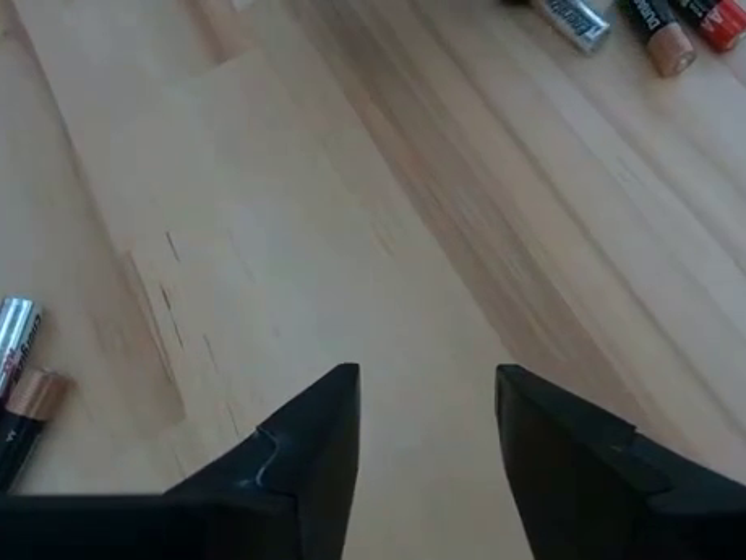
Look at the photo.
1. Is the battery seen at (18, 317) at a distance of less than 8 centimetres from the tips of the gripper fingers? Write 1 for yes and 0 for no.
0
